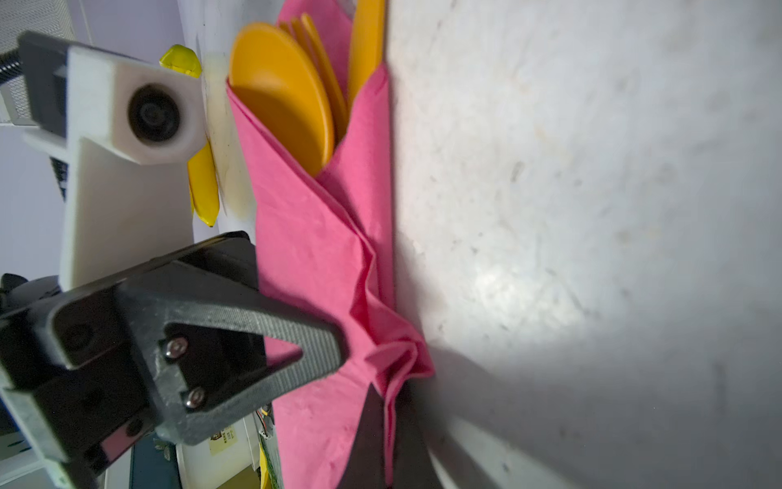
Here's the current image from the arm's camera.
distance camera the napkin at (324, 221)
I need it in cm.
8
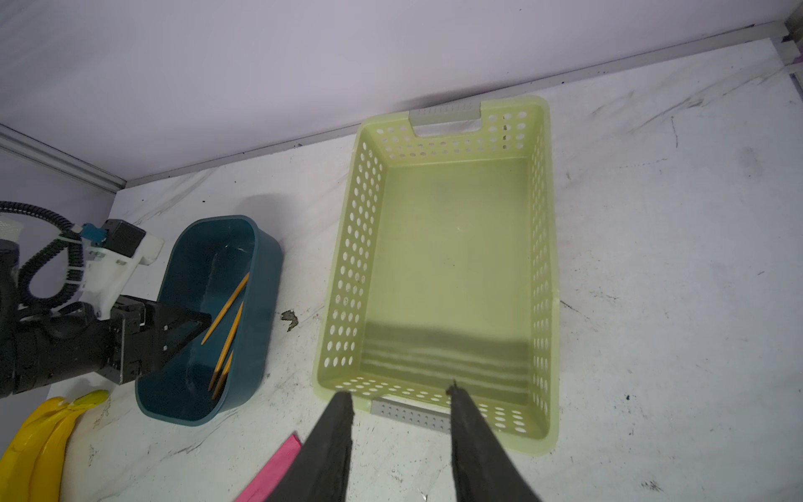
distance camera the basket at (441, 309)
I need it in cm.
33
